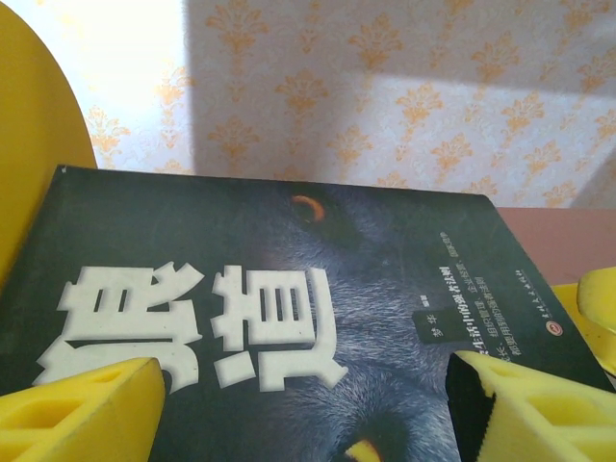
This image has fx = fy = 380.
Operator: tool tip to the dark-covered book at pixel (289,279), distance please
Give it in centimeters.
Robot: 6 centimetres
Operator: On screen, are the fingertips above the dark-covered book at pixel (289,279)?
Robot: no
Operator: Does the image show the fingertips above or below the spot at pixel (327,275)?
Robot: below
